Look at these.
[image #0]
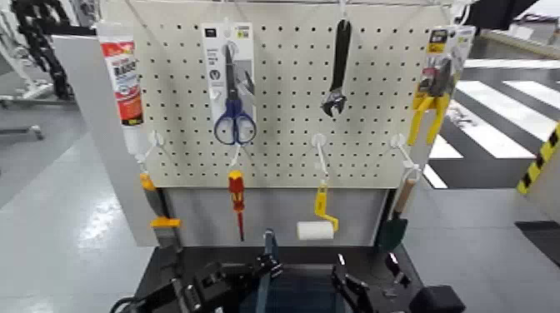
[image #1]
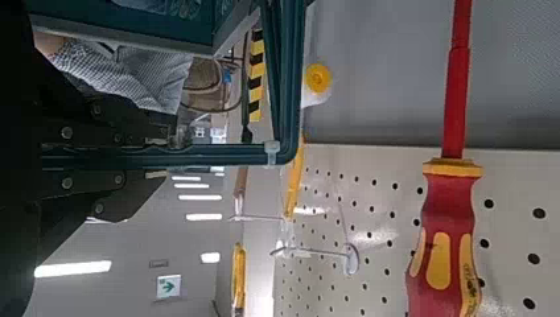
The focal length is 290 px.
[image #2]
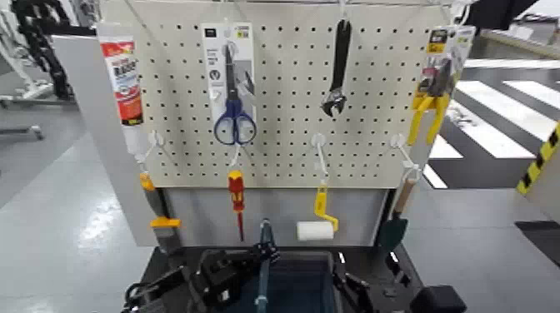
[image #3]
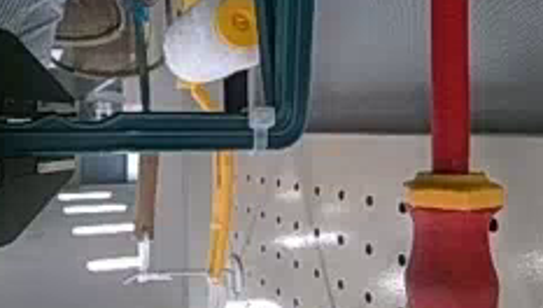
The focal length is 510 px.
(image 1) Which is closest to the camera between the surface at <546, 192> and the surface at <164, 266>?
The surface at <546, 192>
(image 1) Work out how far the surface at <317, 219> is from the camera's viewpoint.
Approximately 40.9 cm
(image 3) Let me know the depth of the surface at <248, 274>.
Approximately 46.1 cm
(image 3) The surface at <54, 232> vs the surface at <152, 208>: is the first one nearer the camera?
No
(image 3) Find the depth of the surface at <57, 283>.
Approximately 335.1 cm
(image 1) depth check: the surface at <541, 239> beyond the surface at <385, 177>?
No
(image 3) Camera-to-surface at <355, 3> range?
Approximately 36.3 cm
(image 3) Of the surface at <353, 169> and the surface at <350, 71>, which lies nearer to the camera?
The surface at <353, 169>
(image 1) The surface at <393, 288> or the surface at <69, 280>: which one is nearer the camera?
The surface at <393, 288>
